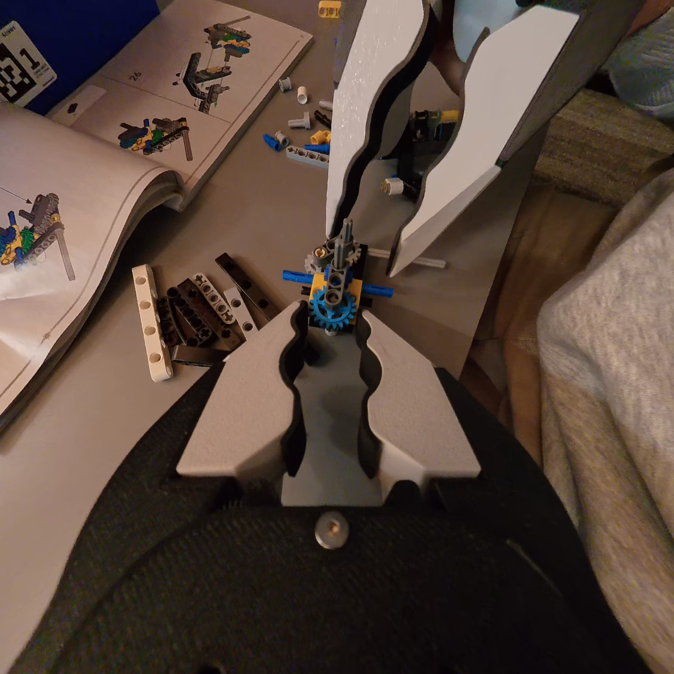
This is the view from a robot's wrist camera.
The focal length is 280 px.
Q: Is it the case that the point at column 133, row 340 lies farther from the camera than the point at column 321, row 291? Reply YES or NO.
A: YES
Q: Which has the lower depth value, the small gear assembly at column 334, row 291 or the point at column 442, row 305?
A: the small gear assembly at column 334, row 291
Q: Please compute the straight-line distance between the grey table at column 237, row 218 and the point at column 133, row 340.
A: 0.096 meters
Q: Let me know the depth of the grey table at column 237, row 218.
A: 0.185 meters
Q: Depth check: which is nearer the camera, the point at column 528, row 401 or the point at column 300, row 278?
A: the point at column 300, row 278
